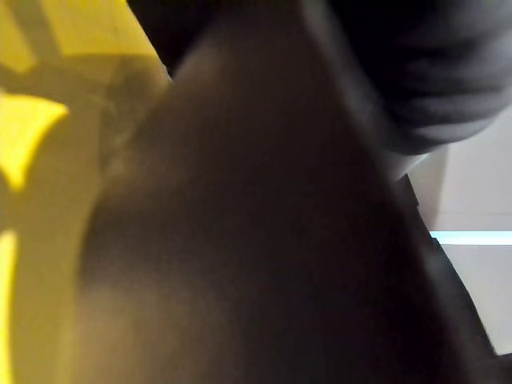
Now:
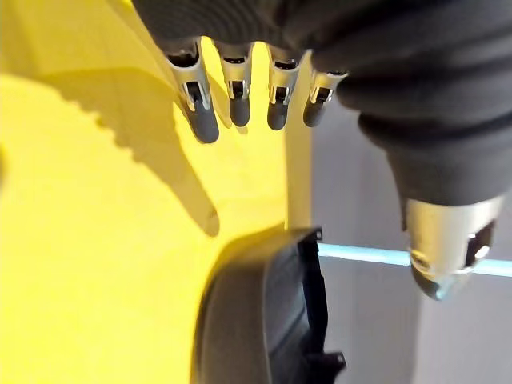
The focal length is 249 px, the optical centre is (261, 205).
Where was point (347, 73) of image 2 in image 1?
on the gripper
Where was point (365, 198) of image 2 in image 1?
hidden
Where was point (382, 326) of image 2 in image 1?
hidden
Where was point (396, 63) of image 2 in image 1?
on the gripper
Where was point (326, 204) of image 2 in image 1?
hidden
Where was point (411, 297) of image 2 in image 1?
hidden
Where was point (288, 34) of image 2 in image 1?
on the gripper
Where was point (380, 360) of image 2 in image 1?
hidden
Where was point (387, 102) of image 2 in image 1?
on the gripper
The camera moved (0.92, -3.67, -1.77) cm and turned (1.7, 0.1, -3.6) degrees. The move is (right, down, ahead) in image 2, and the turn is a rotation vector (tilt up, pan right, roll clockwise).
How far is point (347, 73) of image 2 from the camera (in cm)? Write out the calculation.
Same point in image 1: it moves with the camera, so can't triangulate
Depth ≈ 5.6 cm
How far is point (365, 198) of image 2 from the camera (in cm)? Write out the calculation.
Same point in image 1: hidden, so can't triangulate
Depth ≈ 69.9 cm
